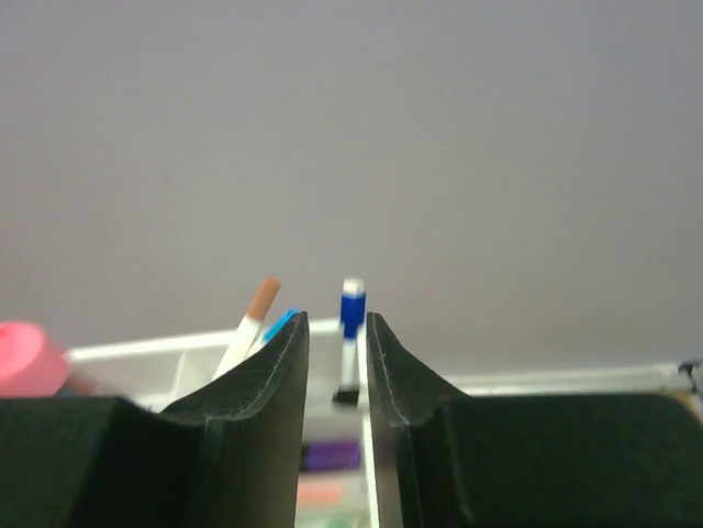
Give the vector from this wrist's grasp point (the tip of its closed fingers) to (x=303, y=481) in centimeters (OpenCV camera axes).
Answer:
(-2.4, 10.7, 10.4)

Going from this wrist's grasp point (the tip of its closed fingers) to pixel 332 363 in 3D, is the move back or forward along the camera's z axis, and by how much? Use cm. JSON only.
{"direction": "forward", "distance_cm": 16.1}

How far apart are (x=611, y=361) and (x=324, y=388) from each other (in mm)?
393

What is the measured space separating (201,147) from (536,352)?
42.6cm

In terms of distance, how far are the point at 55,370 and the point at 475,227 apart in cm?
31.6

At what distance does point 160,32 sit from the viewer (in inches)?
10.11

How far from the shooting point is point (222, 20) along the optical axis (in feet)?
0.83

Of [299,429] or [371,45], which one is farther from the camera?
[371,45]

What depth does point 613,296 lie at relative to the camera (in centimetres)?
43.4

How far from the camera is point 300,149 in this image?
0.31 meters

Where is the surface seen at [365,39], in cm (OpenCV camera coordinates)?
(0.6, -13.7, 25.8)

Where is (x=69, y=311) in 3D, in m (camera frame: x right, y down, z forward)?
(-0.309, 0.049, 0.462)

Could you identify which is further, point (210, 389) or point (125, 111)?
point (125, 111)

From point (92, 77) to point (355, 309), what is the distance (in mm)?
227

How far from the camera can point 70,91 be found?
284mm

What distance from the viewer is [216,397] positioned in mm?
79

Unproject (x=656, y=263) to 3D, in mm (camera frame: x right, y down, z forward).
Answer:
(282, -3, 398)

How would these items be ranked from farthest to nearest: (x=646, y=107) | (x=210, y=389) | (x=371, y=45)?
(x=646, y=107) → (x=371, y=45) → (x=210, y=389)

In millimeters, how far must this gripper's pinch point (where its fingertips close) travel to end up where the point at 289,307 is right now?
308

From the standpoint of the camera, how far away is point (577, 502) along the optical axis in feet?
0.10

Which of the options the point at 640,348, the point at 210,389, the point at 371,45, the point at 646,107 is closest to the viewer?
the point at 210,389

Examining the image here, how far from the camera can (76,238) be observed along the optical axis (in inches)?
15.01

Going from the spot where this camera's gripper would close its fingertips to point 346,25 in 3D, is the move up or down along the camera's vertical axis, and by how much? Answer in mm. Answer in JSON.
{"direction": "up", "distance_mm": 162}

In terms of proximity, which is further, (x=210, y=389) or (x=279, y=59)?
(x=279, y=59)

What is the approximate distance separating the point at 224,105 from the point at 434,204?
17.4 centimetres

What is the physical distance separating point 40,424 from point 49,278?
478 millimetres

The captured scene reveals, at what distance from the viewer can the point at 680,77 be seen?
27.2 centimetres
